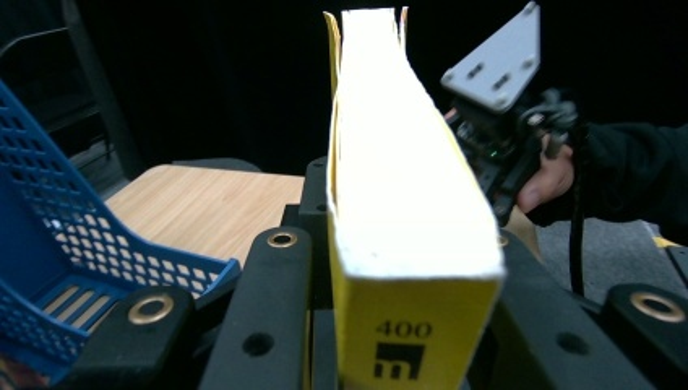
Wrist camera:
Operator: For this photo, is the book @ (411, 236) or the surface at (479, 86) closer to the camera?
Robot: The book @ (411, 236).
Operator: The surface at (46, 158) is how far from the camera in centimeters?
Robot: 28.1 centimeters.
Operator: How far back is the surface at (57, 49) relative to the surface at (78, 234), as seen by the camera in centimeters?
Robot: 113.0 centimeters.
